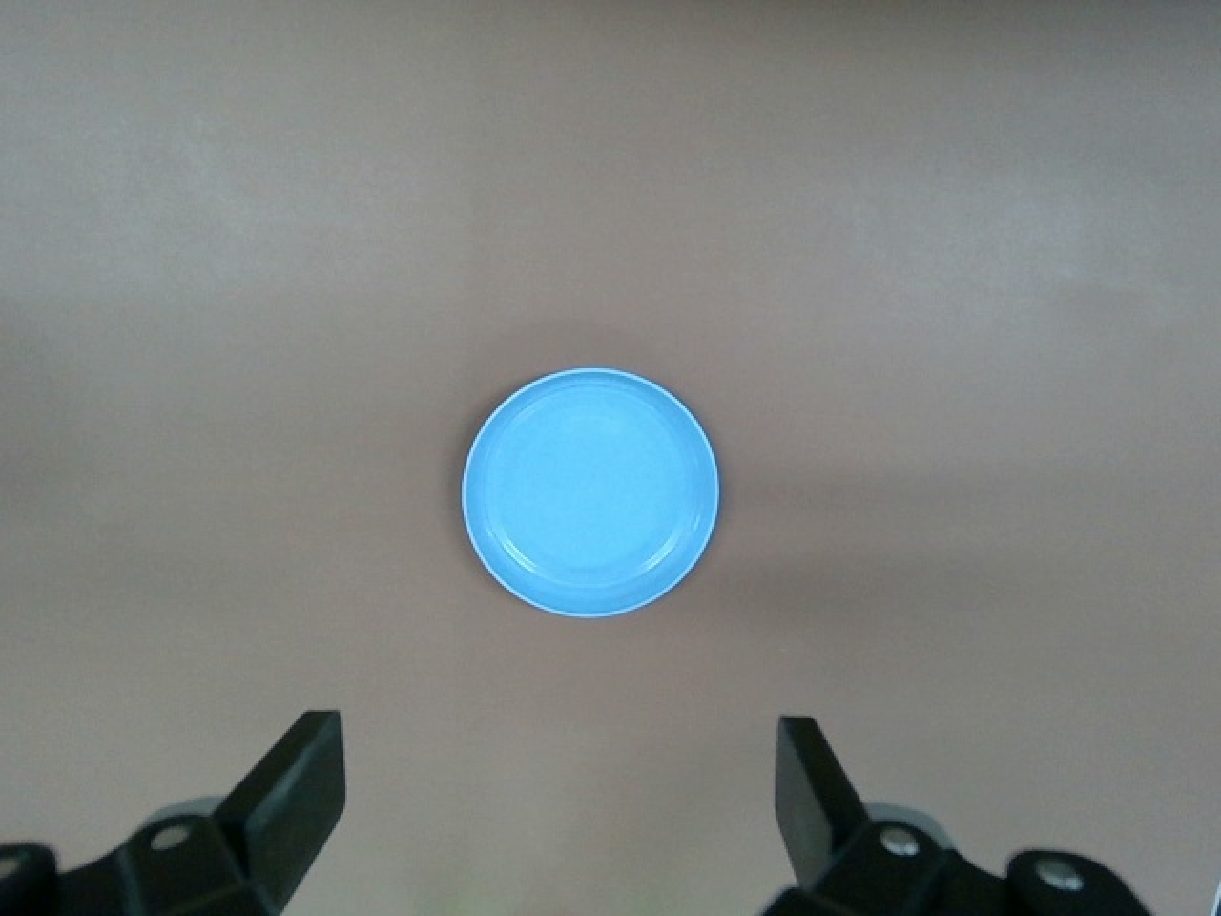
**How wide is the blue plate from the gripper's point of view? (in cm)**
20.0

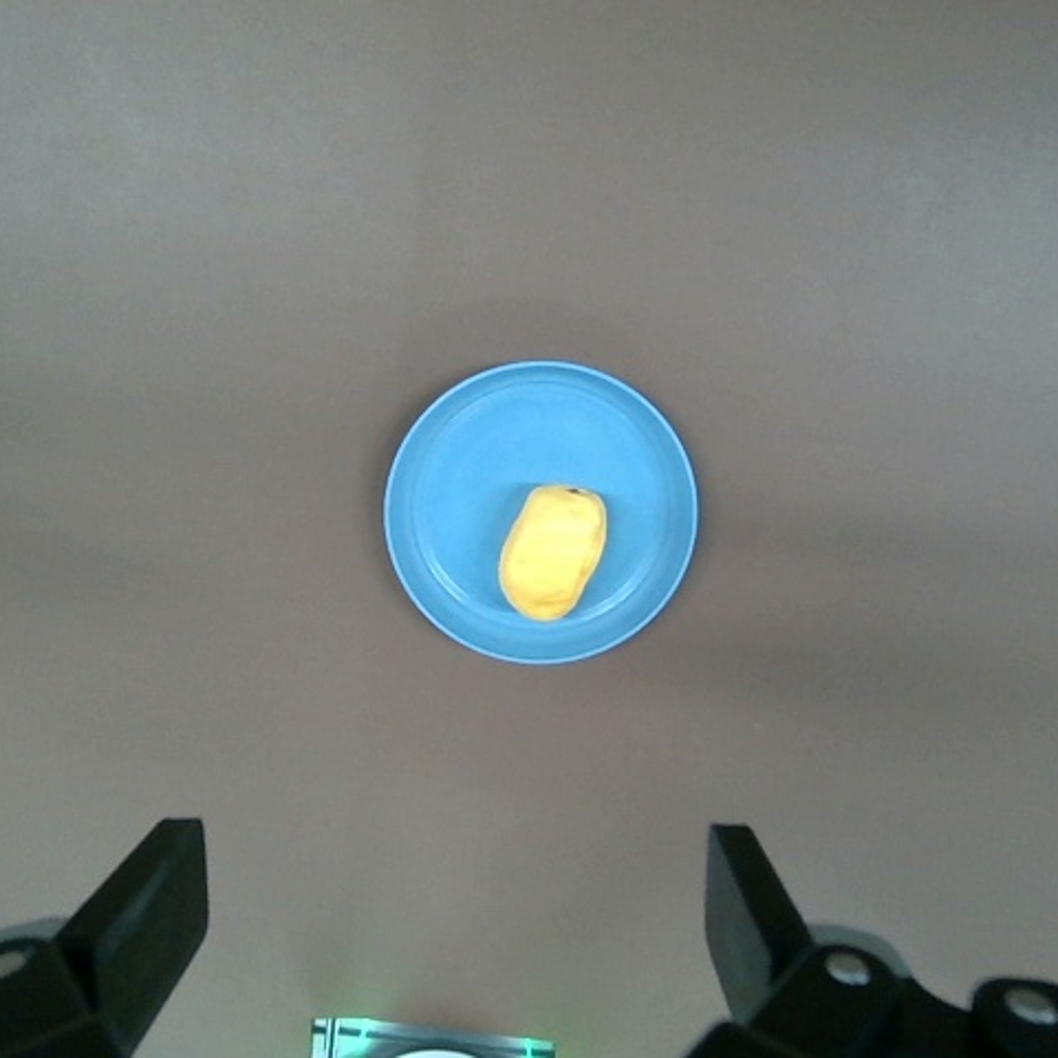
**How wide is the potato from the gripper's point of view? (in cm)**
5.8

